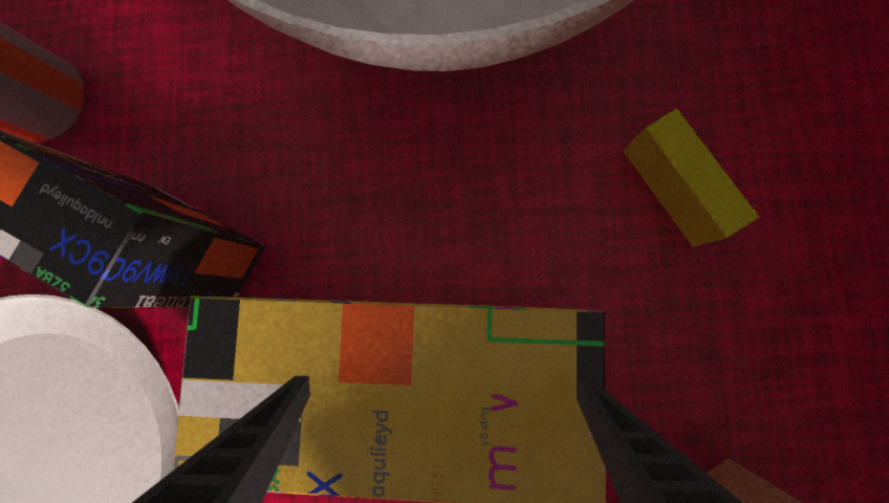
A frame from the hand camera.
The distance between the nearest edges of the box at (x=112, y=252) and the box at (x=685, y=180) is 21cm.
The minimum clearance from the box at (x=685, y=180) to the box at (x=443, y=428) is 8cm.
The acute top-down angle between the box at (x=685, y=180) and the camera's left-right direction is 58°.
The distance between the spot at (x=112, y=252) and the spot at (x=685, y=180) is 24cm.
